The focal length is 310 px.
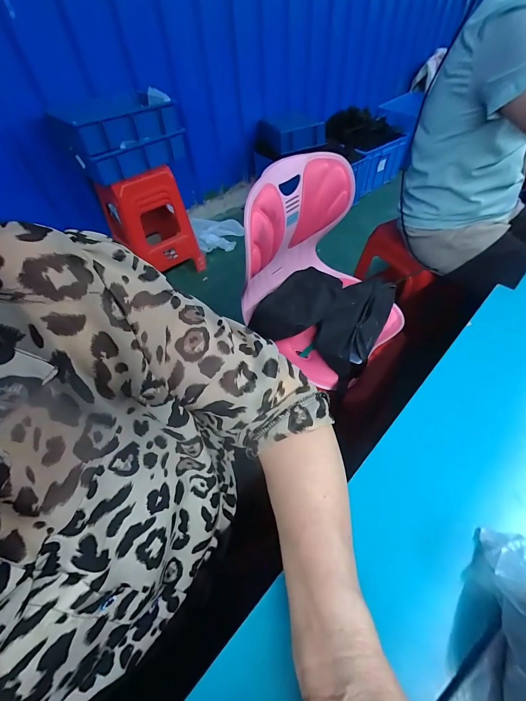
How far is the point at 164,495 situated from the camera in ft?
0.828

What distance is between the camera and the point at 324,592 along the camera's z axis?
0.656 feet

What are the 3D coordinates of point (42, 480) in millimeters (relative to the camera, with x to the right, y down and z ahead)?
(-128, 75, 177)

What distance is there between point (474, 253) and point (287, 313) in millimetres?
599

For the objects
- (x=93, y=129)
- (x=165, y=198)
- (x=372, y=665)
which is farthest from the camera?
(x=165, y=198)

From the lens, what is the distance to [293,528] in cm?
23.4

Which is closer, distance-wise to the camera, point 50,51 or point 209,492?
point 209,492

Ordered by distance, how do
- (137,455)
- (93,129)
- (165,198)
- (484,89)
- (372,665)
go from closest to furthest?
(372,665) < (137,455) < (484,89) < (93,129) < (165,198)

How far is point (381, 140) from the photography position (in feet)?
6.380

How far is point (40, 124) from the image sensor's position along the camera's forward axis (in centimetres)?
120.7

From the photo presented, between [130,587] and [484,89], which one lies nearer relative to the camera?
[130,587]

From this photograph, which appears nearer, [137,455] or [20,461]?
[20,461]

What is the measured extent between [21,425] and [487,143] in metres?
1.011

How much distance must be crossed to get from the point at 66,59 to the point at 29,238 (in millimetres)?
1673

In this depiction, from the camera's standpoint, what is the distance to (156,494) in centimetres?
24.5

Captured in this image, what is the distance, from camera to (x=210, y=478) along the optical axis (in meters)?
0.282

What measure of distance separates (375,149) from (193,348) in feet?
7.132

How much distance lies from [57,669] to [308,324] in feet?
1.898

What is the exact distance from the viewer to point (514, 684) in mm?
191

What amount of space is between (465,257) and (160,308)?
3.085 feet

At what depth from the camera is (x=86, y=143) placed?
3.526 feet

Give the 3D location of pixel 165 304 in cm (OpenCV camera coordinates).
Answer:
(-6.8, -3.2, 21.5)

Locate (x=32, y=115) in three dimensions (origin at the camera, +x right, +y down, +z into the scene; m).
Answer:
(-0.903, -0.925, 1.201)
